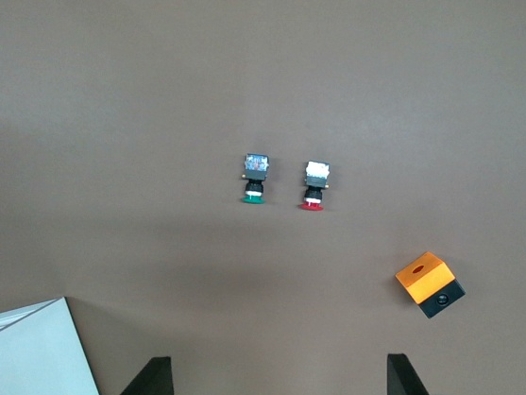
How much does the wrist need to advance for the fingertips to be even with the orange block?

39.5 cm

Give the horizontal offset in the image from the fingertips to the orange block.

20.5 cm right

